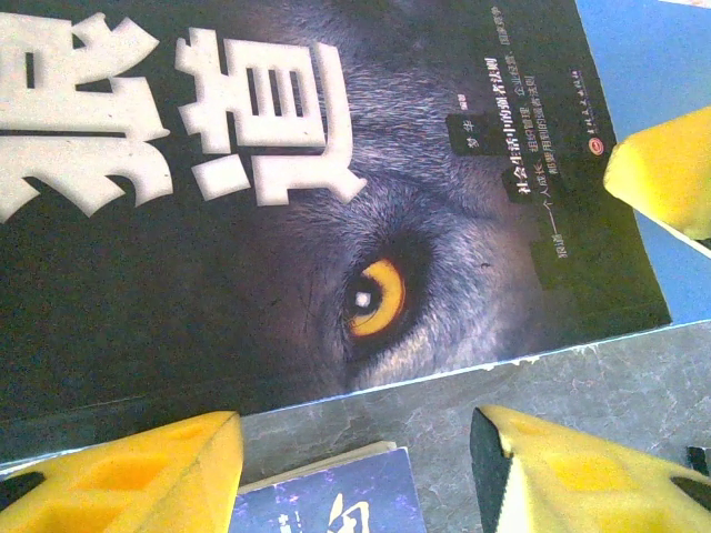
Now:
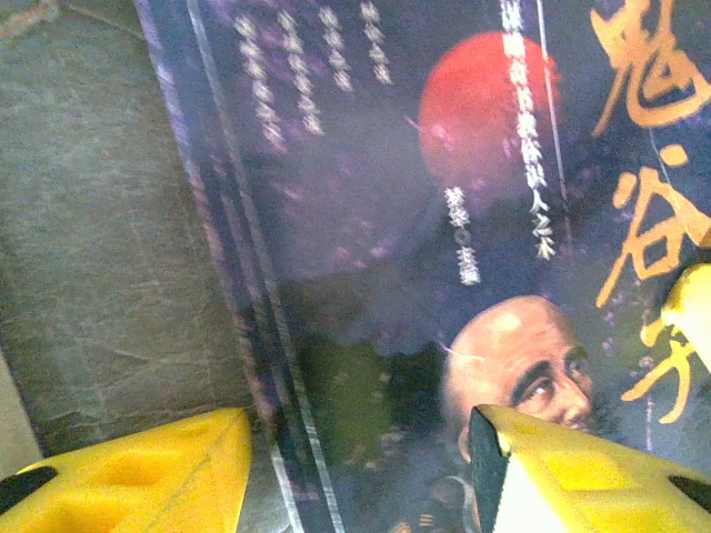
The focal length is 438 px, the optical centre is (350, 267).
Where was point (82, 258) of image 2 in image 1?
out of view
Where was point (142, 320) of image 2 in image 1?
out of view
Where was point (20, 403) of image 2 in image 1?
out of view
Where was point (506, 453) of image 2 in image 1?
on the gripper
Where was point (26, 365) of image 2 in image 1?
out of view
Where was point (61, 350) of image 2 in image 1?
out of view
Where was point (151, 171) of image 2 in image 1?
out of view
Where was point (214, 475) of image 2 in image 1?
on the gripper
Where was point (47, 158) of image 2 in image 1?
out of view
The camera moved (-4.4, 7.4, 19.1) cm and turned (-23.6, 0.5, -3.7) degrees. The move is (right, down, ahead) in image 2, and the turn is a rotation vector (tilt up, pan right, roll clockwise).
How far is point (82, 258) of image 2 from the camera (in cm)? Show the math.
In image 1: out of view, so can't triangulate
Depth by eye ~ 8.5 cm
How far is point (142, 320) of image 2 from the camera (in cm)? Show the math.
In image 1: out of view, so can't triangulate
Depth by eye ~ 8.9 cm
